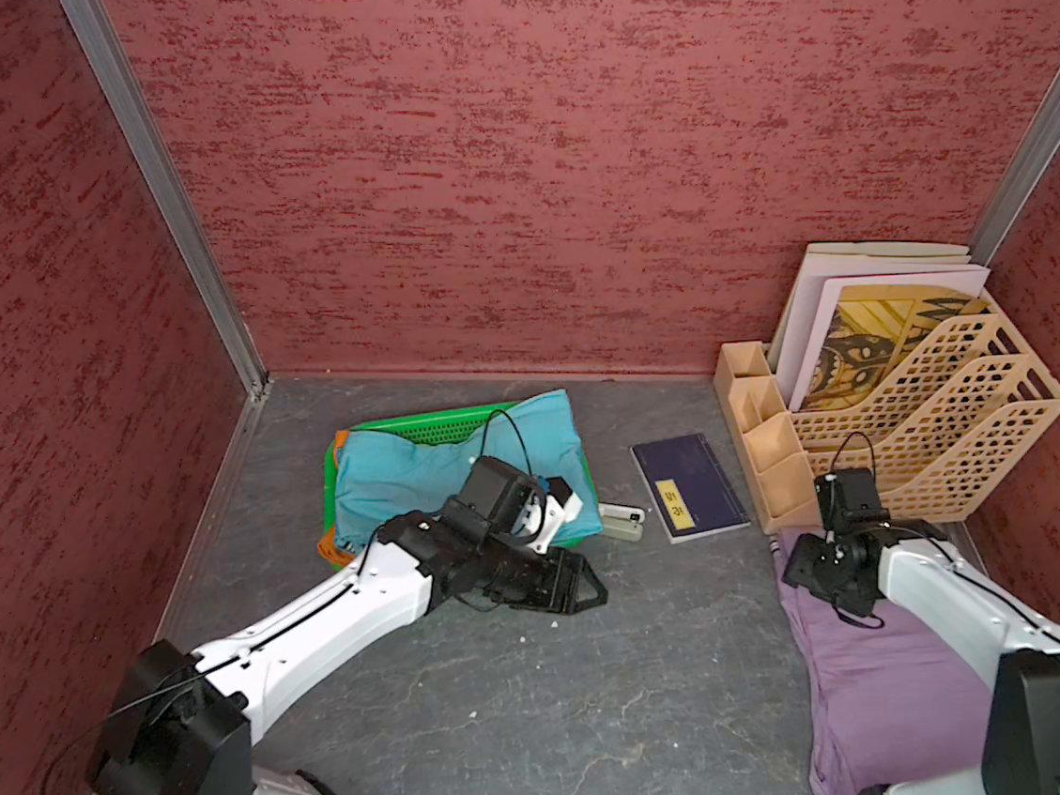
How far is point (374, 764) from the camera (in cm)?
82.2
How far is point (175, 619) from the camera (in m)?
0.981
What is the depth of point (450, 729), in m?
0.850
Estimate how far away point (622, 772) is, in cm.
81.7
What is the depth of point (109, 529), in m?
0.866
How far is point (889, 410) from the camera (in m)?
1.075
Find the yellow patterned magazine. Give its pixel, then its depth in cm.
(870, 330), 99.5 cm
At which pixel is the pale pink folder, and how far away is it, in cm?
(830, 268), 99.4 cm
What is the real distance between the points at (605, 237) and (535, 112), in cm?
21.8
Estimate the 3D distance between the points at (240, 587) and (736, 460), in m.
0.779
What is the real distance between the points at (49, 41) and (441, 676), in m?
0.872
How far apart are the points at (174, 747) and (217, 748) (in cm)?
7.8
